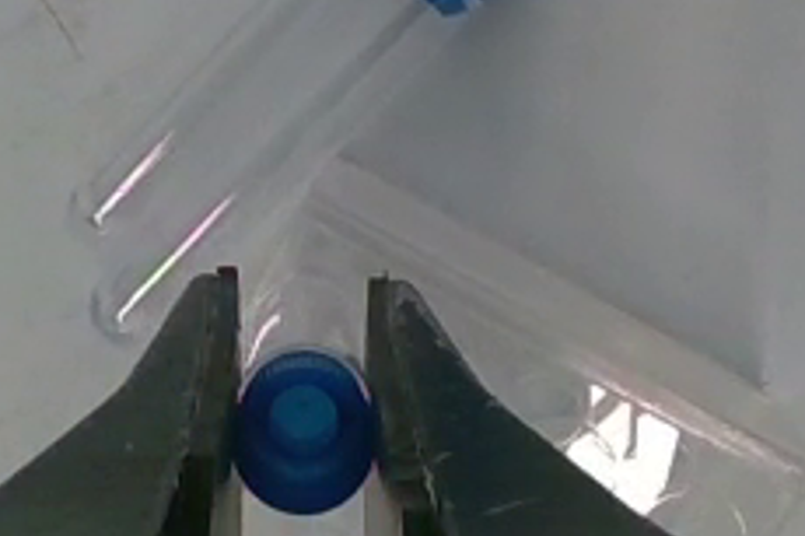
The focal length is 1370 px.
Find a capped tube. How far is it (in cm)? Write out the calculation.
Pixel: (302, 432)
Endpoints: (306, 348), (306, 516)
Apparent size = 516 - 348 = 168 px
True size ≈ 1.5 cm
Distance = focal length · true size / apparent size = 1370 · 1.5 / 168 = 12.2 cm
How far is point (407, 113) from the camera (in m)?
0.205
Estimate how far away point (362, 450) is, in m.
0.123
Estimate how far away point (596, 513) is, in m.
0.084
